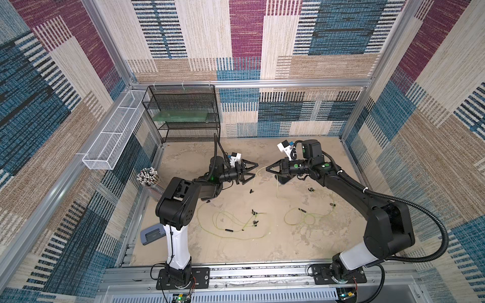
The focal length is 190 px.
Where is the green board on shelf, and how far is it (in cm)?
(166, 115), 99.6 cm
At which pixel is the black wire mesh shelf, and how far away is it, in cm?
(187, 111), 109.1 cm
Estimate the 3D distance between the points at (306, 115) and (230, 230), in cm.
78.5
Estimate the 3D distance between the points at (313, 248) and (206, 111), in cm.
87.2
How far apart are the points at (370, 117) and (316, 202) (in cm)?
53.1
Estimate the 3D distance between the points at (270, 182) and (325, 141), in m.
0.493
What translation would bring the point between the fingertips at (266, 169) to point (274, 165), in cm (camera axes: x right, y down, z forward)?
3.1, -1.9, -2.1
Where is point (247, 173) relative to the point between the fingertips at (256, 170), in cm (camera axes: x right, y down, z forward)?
-4.2, 1.8, 3.3
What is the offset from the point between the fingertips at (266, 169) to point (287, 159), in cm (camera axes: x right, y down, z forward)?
7.3, -4.2, -7.4
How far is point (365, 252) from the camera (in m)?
0.534
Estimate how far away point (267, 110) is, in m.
1.119
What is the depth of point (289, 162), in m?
0.744
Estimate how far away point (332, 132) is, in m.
1.255
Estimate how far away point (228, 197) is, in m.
0.971
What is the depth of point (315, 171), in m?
0.646
